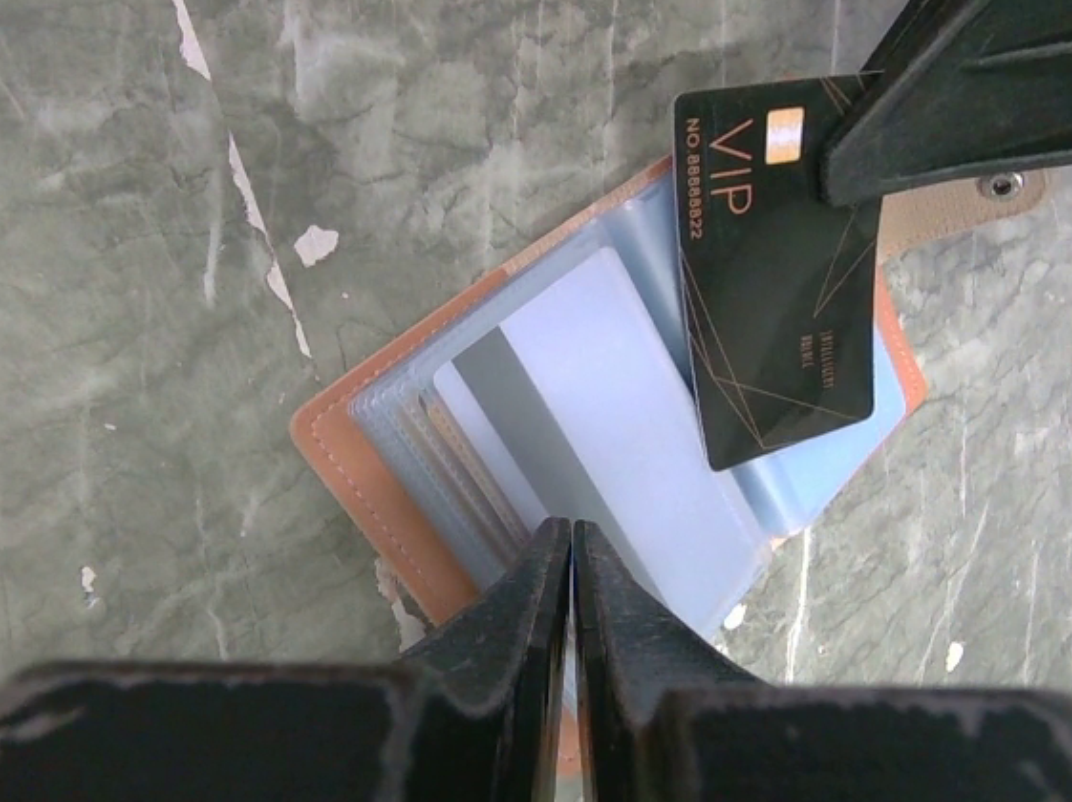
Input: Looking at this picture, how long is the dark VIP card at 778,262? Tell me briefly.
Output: I make the dark VIP card at 778,262 about 8.5 centimetres.
